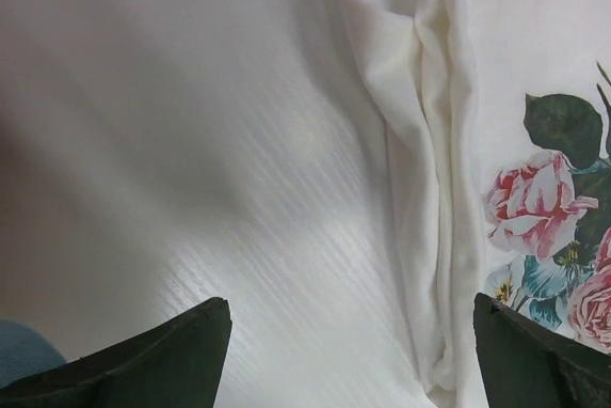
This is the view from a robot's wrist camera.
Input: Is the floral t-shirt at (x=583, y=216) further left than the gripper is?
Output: No.
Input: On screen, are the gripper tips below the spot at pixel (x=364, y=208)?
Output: Yes.
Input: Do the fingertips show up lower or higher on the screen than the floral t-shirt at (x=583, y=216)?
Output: Lower.
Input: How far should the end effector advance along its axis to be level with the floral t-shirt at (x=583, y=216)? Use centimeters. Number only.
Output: 8.2
